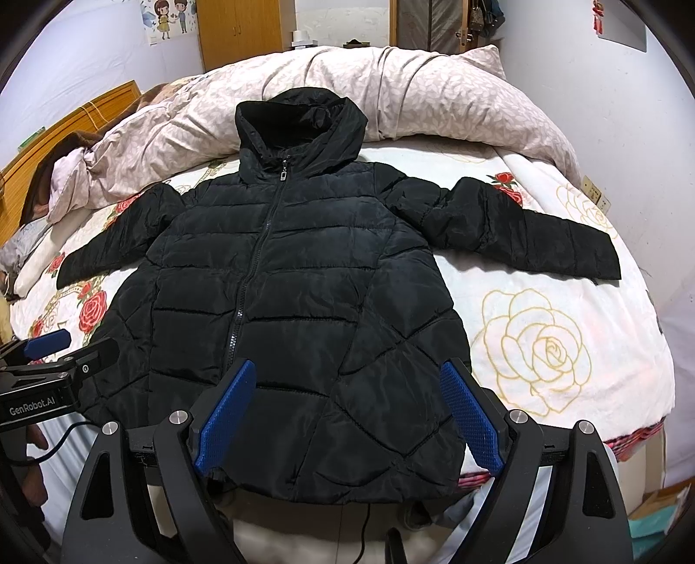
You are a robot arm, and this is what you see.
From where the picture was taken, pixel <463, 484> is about 0.190 meters away.
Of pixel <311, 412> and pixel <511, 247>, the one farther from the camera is pixel <511, 247>.
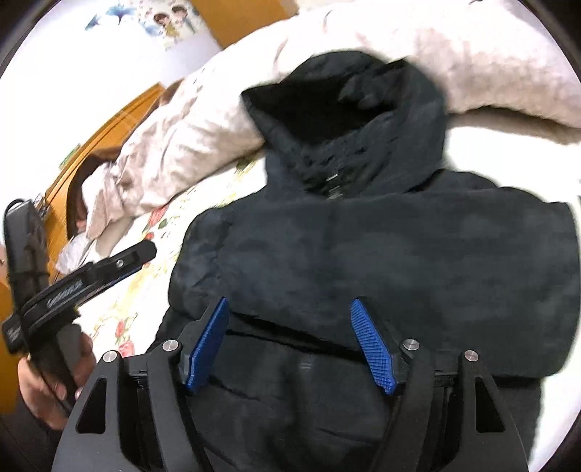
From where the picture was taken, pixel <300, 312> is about 0.183 meters away.
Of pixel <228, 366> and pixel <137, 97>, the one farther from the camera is pixel <137, 97>.
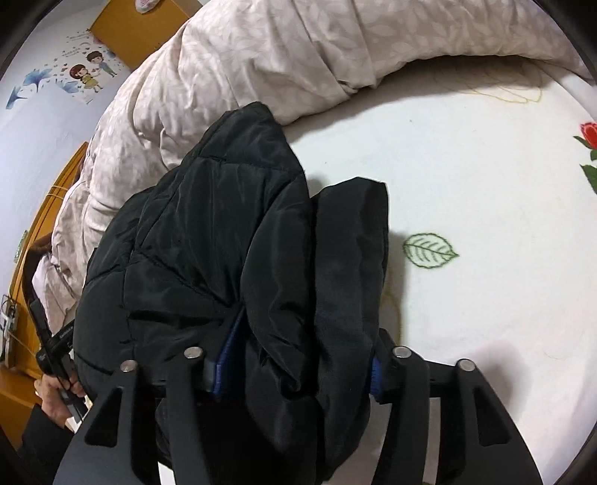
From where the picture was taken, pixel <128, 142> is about 0.277 meters away.
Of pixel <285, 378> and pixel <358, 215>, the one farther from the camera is pixel <358, 215>.
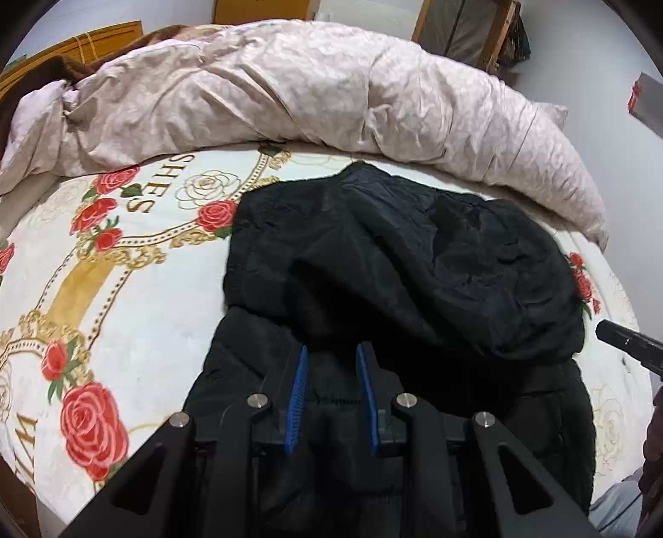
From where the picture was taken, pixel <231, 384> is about 0.170 meters away.
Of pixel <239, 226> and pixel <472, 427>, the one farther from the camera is pixel <239, 226>.
